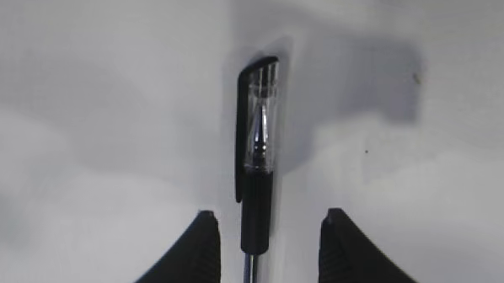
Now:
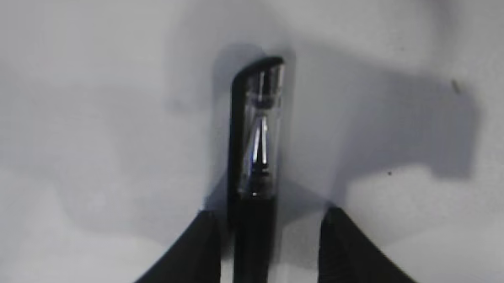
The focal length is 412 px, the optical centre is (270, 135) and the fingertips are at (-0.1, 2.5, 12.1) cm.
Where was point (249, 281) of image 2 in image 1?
[254, 241]
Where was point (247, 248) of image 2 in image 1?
[251, 213]
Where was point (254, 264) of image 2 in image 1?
[258, 227]
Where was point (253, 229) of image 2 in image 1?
[256, 197]
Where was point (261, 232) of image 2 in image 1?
[263, 199]
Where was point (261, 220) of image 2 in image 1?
[263, 190]
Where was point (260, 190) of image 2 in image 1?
[261, 164]
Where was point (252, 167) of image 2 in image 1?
[255, 145]
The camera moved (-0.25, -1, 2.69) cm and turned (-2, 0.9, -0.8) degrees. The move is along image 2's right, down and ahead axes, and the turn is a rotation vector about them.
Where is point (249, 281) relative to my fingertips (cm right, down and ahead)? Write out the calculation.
In image 1: (254, 241)
Lens distortion: small
Corrected for the turn = (254, 241) rotated by (2, -0.9, 0.8) degrees = (246, 226)
Shift in y = 226 − 281 = -55 px
Pixels from centre = 226 − 135 = 91 px
Depth = (focal length × move down − pixels from centre × move ahead) / shift = (412 × (-1) − 91 × 2.69) / (-55) = (-412 − 244.79) / (-55) = -656.79 / (-55) = 11.9 cm
Right of the camera = (x − centre x) × depth / focal length = (249 − 270) × 11.9 / 412 = -0.6 cm
Down from the camera = (y − centre y) × depth / focal length = (281 − 135) × 11.9 / 412 = 4.2 cm
Offset = (right, down, depth) − fingertips = (-0.6, 4.2, 11.9) − (-0.1, 2.5, 12.1) = (-0.5, 1.7, -0.2) cm
Between the fingers? maybe
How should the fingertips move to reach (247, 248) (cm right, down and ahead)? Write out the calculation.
In image 1: (251, 213)
Lens distortion: small
Corrected for the turn = (251, 213) rotated by (2, -0.9, 0.8) degrees = (244, 198)
Shift in y = 198 − 248 = -50 px
Pixels from centre = 198 − 135 = 63 px
Depth = (focal length × move down − pixels from centre × move ahead) / shift = (412 × (-1) − 63 × 2.69) / (-50) = (-412 − 169.47) / (-50) = -581.47 / (-50) = 11.6 cm
Right of the camera = (x − centre x) × depth / focal length = (247 − 270) × 11.6 / 412 = -0.6 cm
Down from the camera = (y − centre y) × depth / focal length = (248 − 135) × 11.6 / 412 = 3.2 cm
Offset = (right, down, depth) − fingertips = (-0.6, 3.2, 11.6) − (-0.1, 2.5, 12.1) = (-0.5, 0.7, -0.5) cm
Between the fingers? yes
